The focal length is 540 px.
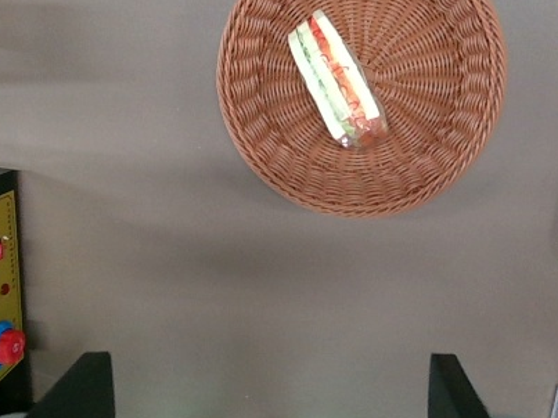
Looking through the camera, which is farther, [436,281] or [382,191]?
[436,281]

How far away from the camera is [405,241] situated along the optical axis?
63.9cm

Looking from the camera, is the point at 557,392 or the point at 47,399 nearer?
the point at 47,399

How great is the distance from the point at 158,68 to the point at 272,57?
13.4cm

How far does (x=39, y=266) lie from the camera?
70.9 centimetres

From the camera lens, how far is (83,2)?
605 mm

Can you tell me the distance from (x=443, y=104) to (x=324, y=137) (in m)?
0.14

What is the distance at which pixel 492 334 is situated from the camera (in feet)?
2.16

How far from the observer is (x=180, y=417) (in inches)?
29.56

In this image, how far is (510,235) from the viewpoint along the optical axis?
0.62 metres

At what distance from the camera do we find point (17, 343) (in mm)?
703

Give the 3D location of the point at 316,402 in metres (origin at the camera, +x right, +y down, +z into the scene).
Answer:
(0.051, 0.256, 0.718)

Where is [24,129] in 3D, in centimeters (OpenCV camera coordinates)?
(-30.3, -9.6, 65.8)

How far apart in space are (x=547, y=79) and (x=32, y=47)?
0.58m

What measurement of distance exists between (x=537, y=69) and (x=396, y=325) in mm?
346

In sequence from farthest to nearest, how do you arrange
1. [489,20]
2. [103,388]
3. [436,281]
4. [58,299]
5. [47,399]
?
[58,299] → [436,281] → [489,20] → [103,388] → [47,399]

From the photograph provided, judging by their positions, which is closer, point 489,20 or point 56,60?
point 489,20

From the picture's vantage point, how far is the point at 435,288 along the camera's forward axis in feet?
2.14

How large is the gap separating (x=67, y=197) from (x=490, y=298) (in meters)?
0.54

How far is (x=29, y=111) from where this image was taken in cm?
65.0

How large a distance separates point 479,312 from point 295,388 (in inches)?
10.17

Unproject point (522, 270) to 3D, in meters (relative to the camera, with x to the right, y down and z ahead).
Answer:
(0.294, 0.074, 0.631)

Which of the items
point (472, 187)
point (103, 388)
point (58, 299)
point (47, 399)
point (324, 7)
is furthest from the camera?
point (58, 299)
